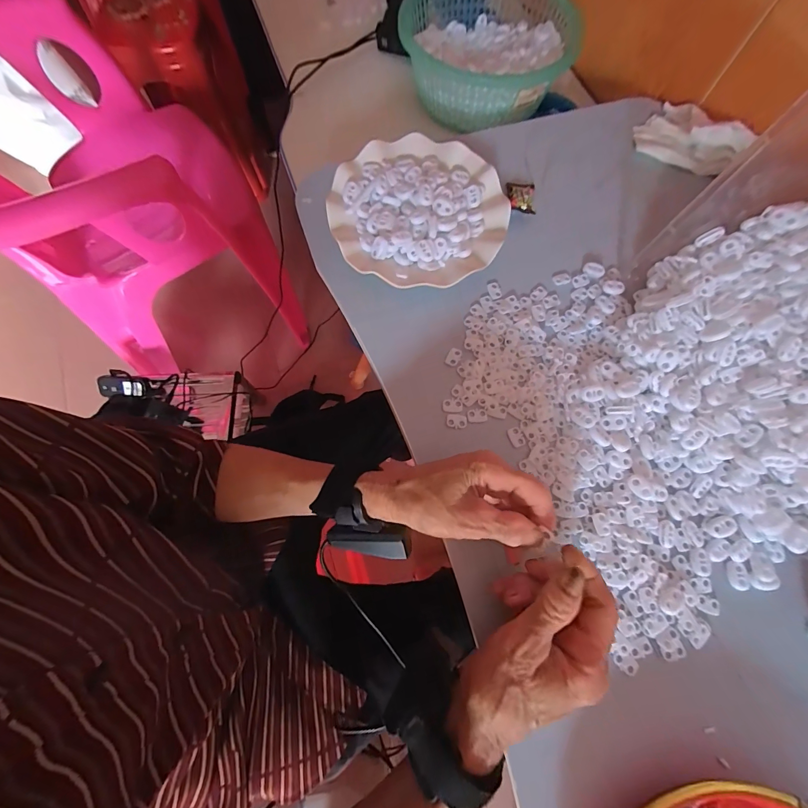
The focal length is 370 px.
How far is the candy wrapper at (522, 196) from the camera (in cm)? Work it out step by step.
Endpoints: (521, 182), (521, 213)
Physical size ≈ 3.4 cm
Size in the image = 213 - 182 = 31 px
Depth = focal length * physical size / size in the image = 370 * 3.4 / 31 = 40.6 cm
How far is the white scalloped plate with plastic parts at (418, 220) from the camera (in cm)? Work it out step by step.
Endpoints: (325, 210), (511, 210)
Physical size ≈ 19.7 cm
Size in the image = 511 - 325 = 186 px
Depth = focal length * physical size / size in the image = 370 * 19.7 / 186 = 39.2 cm
